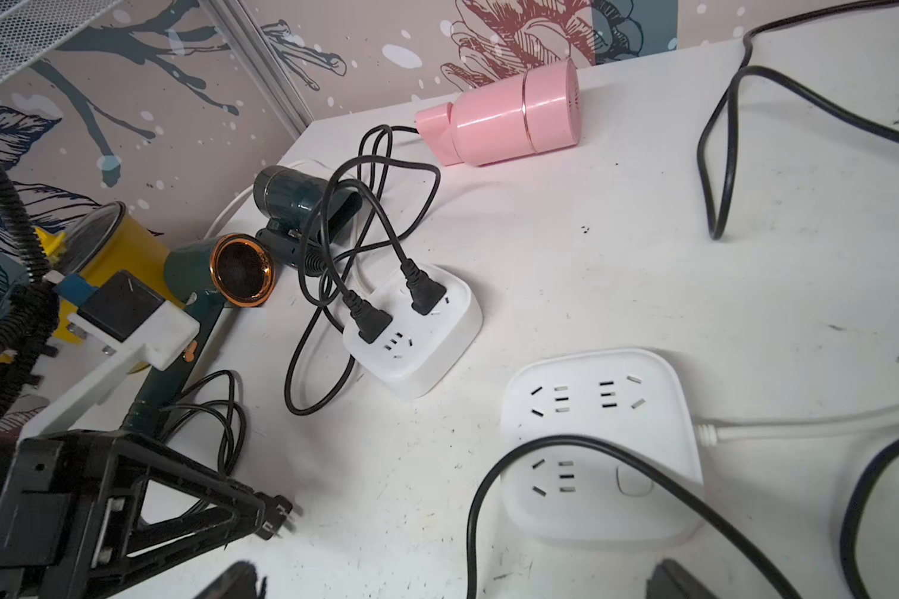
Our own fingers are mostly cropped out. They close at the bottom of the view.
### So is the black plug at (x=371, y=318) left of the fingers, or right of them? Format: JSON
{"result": "left"}

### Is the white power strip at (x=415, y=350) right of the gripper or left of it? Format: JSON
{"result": "left"}

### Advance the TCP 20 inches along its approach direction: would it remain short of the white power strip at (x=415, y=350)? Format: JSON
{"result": false}

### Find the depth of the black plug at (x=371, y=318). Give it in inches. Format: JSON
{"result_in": 12.3}

